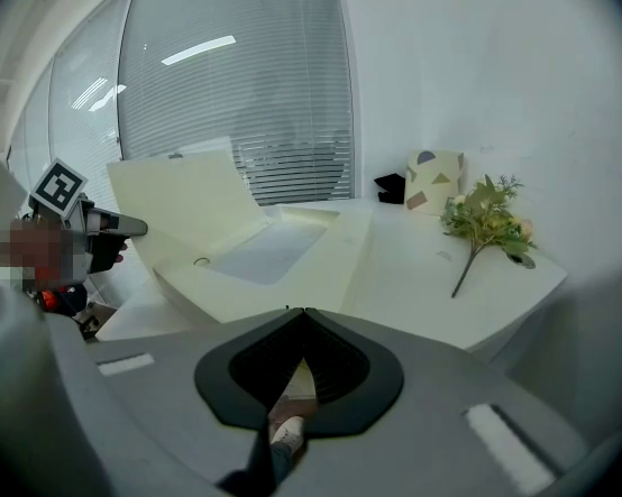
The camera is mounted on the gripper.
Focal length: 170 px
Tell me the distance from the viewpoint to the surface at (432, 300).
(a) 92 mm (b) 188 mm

b

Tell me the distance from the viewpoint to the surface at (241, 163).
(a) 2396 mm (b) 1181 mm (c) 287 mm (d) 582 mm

d

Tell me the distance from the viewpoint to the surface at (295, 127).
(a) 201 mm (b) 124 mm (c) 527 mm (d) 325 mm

c

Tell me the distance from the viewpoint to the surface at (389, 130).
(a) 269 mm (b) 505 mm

b

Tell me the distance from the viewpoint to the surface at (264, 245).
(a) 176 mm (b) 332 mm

b

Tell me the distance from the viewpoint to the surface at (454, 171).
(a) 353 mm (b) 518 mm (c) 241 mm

a

